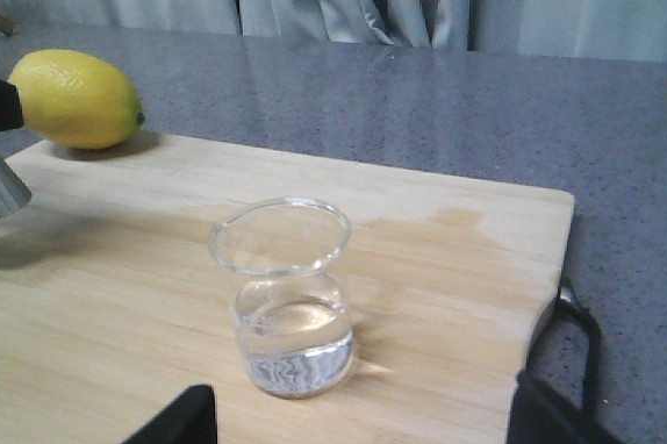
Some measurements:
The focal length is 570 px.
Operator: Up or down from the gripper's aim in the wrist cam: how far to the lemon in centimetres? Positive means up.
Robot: +4.2
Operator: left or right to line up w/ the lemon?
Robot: left
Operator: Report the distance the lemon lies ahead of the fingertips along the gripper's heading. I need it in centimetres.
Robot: 28.2
